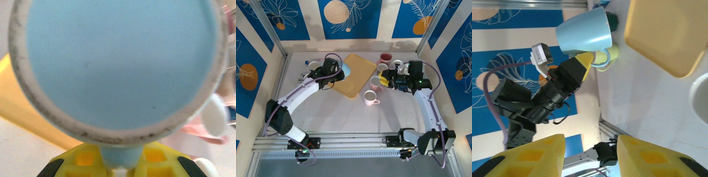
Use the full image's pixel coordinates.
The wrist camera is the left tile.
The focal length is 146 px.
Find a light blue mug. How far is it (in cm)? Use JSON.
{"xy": [118, 63], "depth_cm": 4.8}
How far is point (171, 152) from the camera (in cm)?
6.8
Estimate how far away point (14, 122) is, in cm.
22.6
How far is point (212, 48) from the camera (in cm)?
5.0
